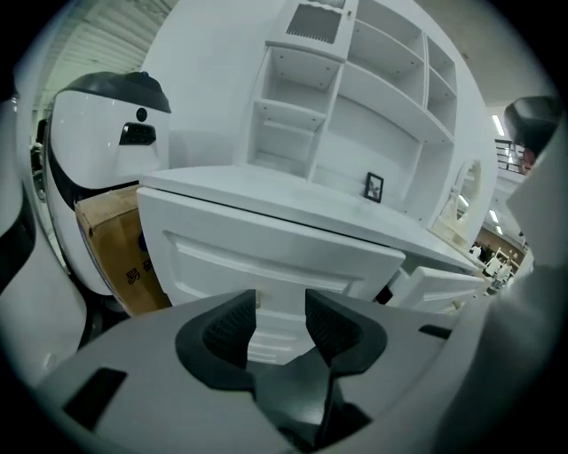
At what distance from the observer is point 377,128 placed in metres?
0.569

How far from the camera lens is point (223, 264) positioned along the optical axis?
168 mm

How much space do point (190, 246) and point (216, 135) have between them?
75.2 cm

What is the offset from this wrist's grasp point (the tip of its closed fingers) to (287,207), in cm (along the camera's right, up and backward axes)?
(-0.1, 7.4, -3.7)

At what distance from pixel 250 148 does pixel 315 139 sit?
280 millimetres

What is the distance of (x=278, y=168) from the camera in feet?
2.185

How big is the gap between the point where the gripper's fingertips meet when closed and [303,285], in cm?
7.3

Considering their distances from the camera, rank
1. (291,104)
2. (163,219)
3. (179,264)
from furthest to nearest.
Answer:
(291,104) > (179,264) > (163,219)

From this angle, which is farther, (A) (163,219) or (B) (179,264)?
(B) (179,264)

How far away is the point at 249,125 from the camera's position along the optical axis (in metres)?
0.423

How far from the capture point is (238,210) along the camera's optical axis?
0.146 m

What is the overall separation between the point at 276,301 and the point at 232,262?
92mm

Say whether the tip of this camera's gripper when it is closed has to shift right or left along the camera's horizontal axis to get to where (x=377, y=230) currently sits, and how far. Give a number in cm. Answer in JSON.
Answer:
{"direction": "right", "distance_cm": 11.7}

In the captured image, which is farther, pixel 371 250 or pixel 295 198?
pixel 295 198

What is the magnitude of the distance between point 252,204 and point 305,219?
0.203 ft

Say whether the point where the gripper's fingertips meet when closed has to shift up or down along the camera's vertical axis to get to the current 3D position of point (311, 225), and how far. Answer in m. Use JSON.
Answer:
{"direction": "up", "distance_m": 0.054}

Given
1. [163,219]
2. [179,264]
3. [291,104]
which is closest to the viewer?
[163,219]

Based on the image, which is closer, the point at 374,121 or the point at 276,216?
the point at 276,216

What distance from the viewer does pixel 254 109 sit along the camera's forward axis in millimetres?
394

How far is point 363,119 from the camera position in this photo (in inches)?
21.97

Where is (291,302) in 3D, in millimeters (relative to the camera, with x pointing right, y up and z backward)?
(15, -120, -191)

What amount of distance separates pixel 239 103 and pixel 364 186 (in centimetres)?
84.6

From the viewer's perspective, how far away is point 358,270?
0.523ft

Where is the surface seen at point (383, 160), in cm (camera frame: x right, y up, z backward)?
(60.5, 38.7, -64.0)

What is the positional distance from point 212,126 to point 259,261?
32.91 inches

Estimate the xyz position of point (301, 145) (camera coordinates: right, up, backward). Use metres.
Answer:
(0.101, 0.420, -0.639)

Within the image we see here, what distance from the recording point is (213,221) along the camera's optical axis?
14.0 centimetres
